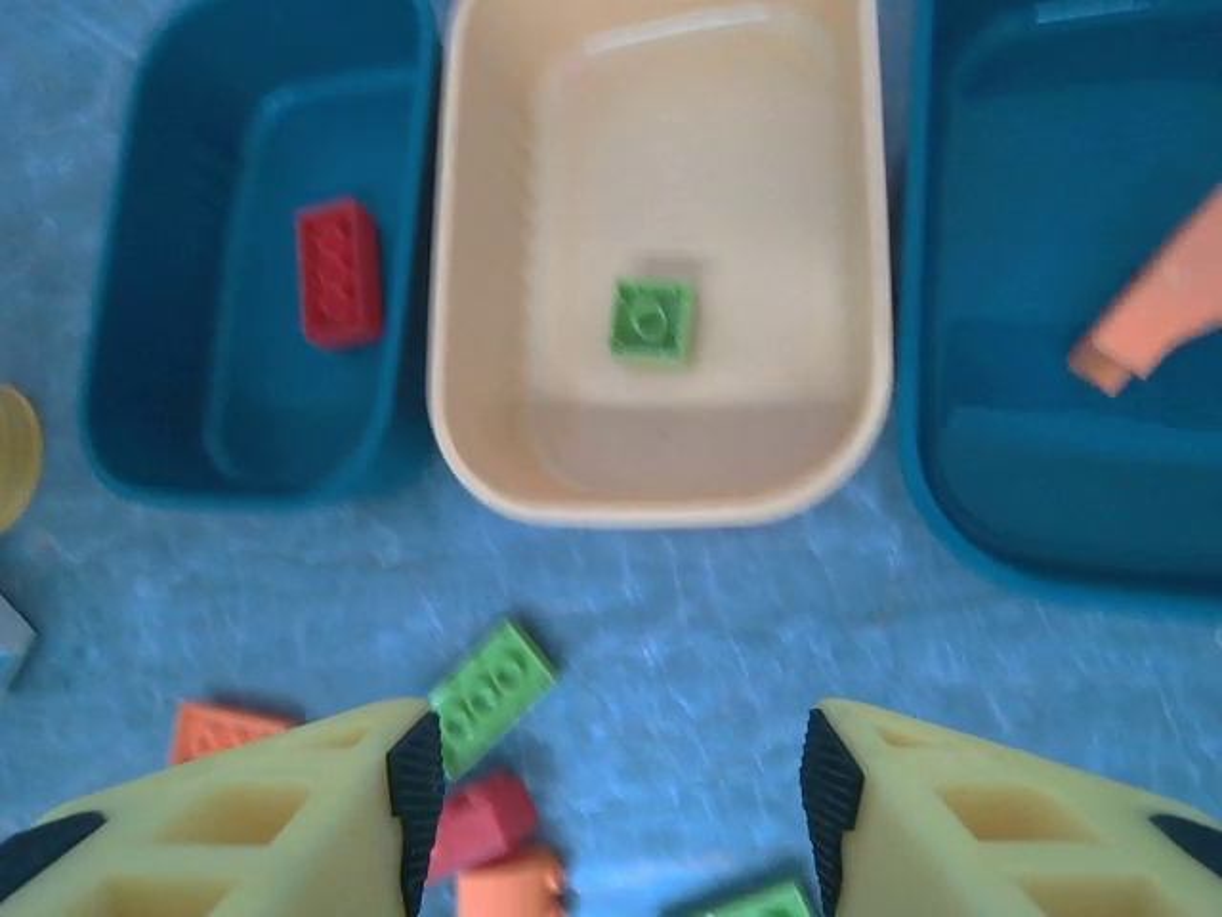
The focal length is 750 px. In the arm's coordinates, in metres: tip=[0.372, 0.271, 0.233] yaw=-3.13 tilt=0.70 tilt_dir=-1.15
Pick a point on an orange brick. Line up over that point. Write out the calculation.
Orange brick: at (1150, 308)
Spot straight below the gripper: (791, 631)
Offset right in the image ≈ 0.123 m
Offset up in the image ≈ 0.107 m
Image right, in the arm's axes = (cos(yaw), sin(yaw)) = (cos(-3.13), sin(-3.13)) = (-1.000, -0.012)
Image up, in the arm's axes = (-sin(yaw), cos(yaw)) = (0.012, -1.000)
Move = offset right × image right + offset up × image up = 0.123 × (-1.000, -0.012) + 0.107 × (0.012, -1.000) = (-0.122, -0.108) m
Goal = tip + move = (0.372, 0.271) + (-0.122, -0.108) = (0.250, 0.163) m
Distance to move = √((-0.122)² + (-0.108)²) = 0.163 m
Lined up to begin with (within 0.02 m)? 0.163 ≥ 0.02, so no
